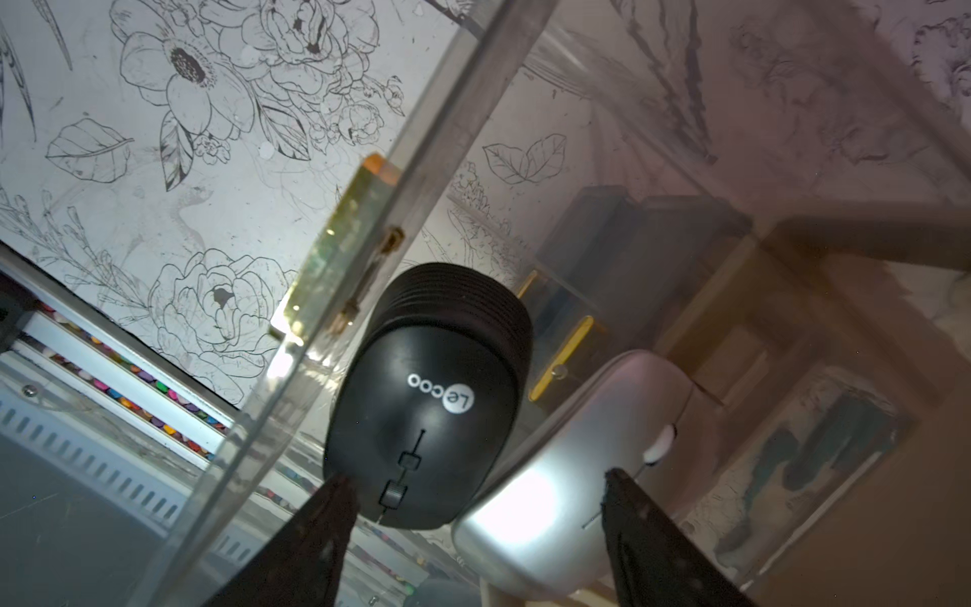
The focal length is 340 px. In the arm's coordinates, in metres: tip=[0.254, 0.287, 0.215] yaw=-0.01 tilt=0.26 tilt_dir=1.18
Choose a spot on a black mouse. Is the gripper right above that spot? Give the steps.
Black mouse: at (426, 405)
Where the gripper would land: (474, 452)
Gap right in the picture ≈ -0.015 m
Gap up in the picture ≈ 0.017 m
Picture right, in the arm's axes = (cos(yaw), sin(yaw)) = (cos(-0.01), sin(-0.01)) = (1.000, -0.010)
Picture up, in the arm's axes = (-sin(yaw), cos(yaw)) = (0.010, 1.000)
Move = gap right · picture right + gap up · picture up = -0.015 · (1.000, -0.010) + 0.017 · (0.010, 1.000) = (-0.015, 0.017) m
Target = tip + move = (0.254, 0.287) + (-0.015, 0.017) = (0.239, 0.304) m
Length of the move = √((-0.015)² + 0.017²) = 0.023 m
Lined up (within 0.02 m)? 0.023 ≥ 0.02, so no
